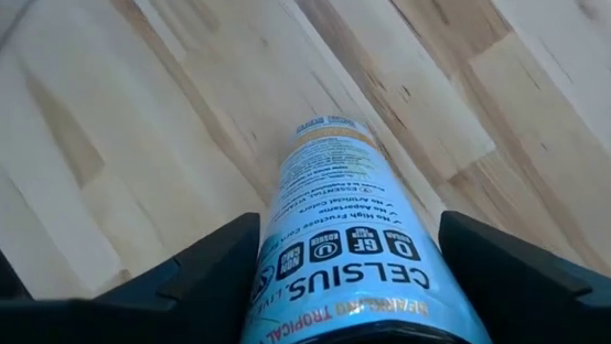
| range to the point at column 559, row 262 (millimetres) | 69 |
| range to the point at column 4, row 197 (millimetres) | 303 |
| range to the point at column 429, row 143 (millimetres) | 213 |
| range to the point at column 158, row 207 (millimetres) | 267 |
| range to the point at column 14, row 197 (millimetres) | 300 |
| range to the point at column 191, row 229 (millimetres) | 262 |
